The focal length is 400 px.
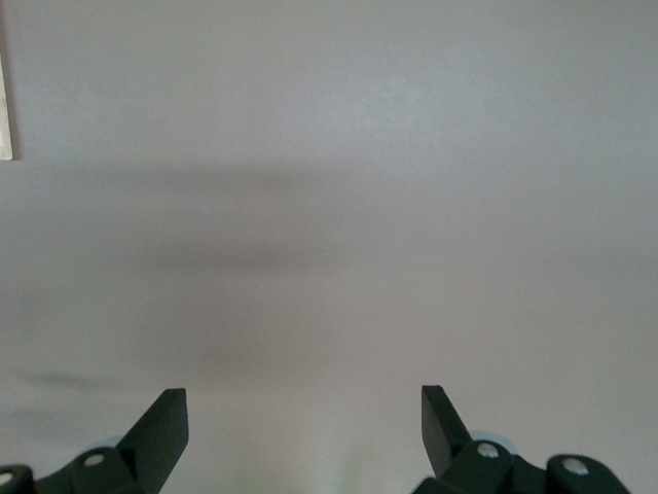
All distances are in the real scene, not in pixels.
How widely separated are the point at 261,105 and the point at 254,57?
5.6cm

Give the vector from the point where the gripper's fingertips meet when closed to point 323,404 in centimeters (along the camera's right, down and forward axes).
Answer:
(-0.2, 17.8, 44.0)

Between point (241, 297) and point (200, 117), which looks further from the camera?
point (241, 297)

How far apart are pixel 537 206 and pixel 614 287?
171mm

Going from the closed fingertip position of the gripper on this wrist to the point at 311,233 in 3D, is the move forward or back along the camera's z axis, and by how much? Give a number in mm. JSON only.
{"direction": "forward", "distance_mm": 372}

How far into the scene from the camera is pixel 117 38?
472 mm

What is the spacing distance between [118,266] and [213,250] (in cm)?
13.4

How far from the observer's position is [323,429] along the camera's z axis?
61.6 centimetres

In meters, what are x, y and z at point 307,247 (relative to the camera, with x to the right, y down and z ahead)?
(-0.032, -0.002, 0.541)

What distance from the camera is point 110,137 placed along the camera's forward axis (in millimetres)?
501

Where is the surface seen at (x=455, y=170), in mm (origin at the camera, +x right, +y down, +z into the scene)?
(161, -102, 515)

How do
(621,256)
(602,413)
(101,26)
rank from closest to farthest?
(101,26), (621,256), (602,413)

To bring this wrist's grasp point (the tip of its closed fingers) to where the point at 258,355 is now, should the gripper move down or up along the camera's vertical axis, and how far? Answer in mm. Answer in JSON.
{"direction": "down", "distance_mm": 97}

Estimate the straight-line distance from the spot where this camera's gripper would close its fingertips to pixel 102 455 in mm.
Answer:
77

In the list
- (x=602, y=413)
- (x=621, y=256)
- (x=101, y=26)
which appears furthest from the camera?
(x=602, y=413)

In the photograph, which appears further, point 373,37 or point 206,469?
point 206,469

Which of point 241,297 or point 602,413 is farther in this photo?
point 602,413

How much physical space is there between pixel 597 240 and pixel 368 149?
33.9 centimetres

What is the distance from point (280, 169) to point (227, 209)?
0.088m

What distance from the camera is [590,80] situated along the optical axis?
0.488 metres

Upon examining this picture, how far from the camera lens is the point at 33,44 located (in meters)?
0.473

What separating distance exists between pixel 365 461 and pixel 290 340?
0.243 m

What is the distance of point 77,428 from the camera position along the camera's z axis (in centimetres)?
61.2

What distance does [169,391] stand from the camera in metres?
0.166

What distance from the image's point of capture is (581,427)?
0.618m

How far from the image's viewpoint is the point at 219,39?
0.474 meters

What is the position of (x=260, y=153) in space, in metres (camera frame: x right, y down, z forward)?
(-0.091, -0.121, 0.508)
